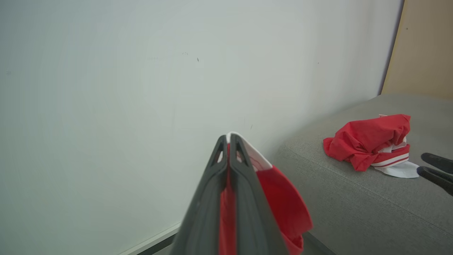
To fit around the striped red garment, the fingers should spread 0.11 meters.
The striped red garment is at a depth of 0.39 meters.
